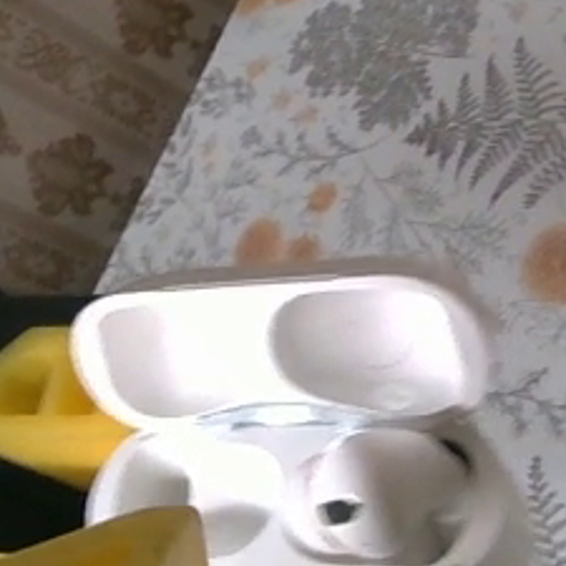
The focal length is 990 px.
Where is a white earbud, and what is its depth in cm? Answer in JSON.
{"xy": [381, 499], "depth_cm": 11.5}
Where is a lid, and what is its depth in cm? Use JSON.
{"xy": [368, 343], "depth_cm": 12.1}
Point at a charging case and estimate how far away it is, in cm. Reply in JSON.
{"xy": [235, 373], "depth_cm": 12.9}
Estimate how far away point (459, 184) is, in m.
0.537
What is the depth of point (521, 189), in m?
0.510
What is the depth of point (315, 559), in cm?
11.9
